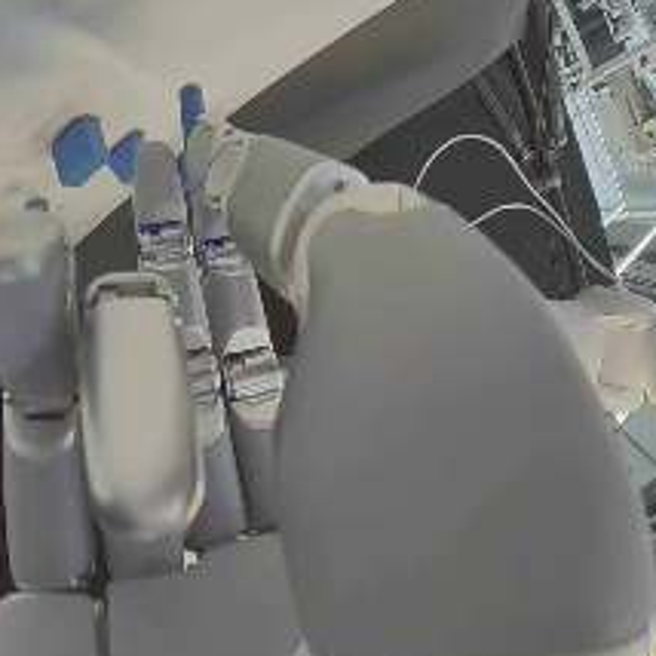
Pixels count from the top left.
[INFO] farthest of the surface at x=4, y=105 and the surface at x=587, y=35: The surface at x=587, y=35.
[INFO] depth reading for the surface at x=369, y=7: 0.220 metres.
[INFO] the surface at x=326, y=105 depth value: 0.362 metres.
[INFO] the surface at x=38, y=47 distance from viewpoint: 0.105 metres.
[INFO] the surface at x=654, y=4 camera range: 2.227 metres.
